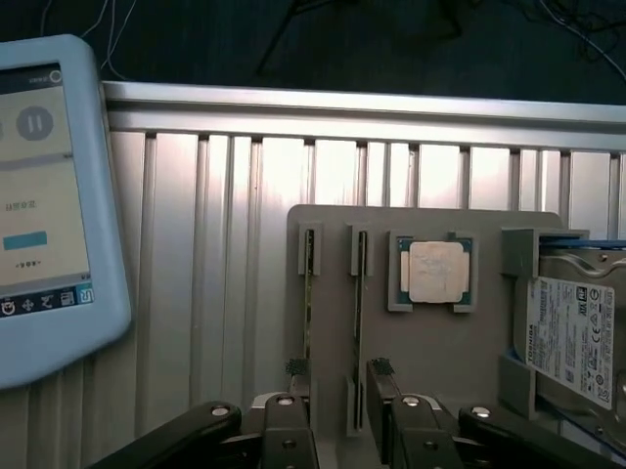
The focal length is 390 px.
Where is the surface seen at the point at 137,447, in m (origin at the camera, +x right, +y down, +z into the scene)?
(-0.037, 0.044, 0.081)

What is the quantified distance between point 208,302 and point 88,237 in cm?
9.2

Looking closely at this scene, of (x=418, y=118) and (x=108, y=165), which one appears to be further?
(x=418, y=118)

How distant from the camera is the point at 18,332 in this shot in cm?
24.8

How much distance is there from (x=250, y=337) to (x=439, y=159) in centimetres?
19.6

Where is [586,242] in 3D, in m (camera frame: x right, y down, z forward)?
(0.162, 0.002, 0.225)

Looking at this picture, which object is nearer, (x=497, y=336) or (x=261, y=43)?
(x=497, y=336)

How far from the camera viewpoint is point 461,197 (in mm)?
295

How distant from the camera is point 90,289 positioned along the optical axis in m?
0.252

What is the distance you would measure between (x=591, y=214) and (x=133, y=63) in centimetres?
121.5

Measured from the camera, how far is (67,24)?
3.720 ft

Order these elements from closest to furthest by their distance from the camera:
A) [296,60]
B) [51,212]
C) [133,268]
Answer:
[51,212]
[133,268]
[296,60]

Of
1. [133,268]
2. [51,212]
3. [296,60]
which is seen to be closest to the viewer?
[51,212]

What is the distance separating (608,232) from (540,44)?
3.684ft

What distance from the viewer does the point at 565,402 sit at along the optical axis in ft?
0.733

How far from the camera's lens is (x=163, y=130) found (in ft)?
0.951

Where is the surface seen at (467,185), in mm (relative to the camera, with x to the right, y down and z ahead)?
(119, -42, 296)

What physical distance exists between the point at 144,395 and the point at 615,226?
385 millimetres

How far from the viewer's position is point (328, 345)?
282 millimetres

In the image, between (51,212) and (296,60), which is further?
(296,60)

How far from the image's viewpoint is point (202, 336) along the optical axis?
28.6 centimetres

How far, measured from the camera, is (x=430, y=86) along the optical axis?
111.1 cm

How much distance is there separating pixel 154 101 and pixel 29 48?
3.18 inches
